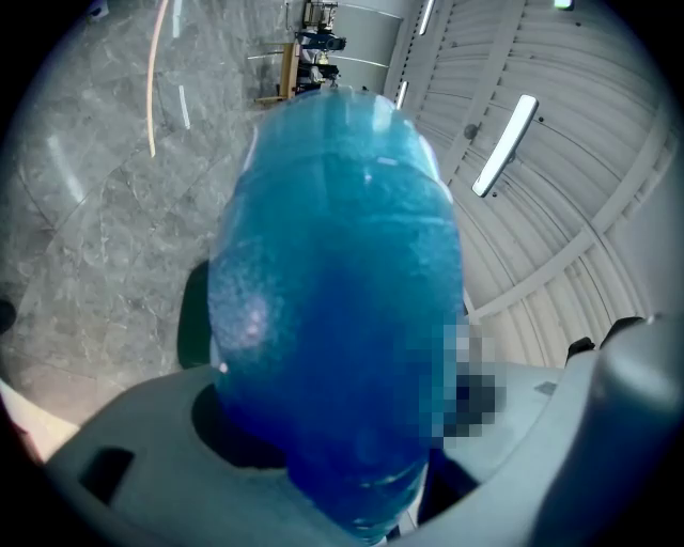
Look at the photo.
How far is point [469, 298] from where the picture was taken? 172 centimetres
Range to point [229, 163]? 130 centimetres
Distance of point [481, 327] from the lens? 147 centimetres
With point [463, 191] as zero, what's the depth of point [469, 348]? -29 centimetres
